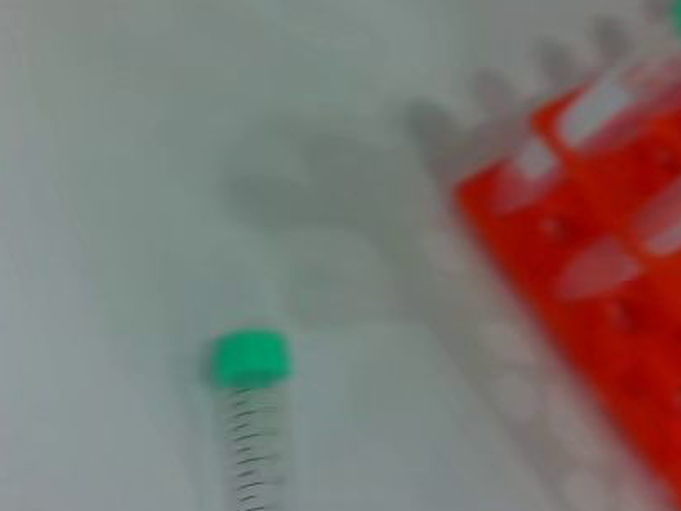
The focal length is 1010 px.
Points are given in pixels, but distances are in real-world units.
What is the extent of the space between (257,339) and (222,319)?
0.067 feet

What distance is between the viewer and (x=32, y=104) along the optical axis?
0.300 meters

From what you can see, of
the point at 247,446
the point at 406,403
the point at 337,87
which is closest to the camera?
the point at 247,446

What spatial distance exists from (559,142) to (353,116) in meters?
0.079

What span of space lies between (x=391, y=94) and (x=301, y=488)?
15.0 cm

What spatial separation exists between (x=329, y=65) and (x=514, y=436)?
14.1 cm

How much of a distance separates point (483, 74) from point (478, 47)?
0.013m

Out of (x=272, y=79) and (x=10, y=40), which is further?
(x=272, y=79)

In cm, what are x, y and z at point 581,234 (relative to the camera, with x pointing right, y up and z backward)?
(8.0, 0.7, -34.1)

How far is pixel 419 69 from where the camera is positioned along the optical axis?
37.5 cm

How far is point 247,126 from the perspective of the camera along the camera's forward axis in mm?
330

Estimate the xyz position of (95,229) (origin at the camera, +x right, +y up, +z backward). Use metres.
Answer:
(-0.070, 0.007, -0.291)

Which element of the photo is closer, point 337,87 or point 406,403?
point 406,403

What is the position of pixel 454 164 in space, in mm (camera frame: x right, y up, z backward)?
(40, 32, -362)

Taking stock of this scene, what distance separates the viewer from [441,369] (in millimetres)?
322

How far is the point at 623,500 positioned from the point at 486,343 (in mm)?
66

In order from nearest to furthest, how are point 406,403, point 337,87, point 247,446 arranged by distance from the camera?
point 247,446
point 406,403
point 337,87

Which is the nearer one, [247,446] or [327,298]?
[247,446]

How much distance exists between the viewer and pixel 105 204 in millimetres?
296

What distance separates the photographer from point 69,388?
0.268 m

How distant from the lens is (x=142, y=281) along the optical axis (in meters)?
0.290

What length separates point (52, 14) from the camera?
31.6 cm

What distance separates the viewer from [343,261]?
1.061ft
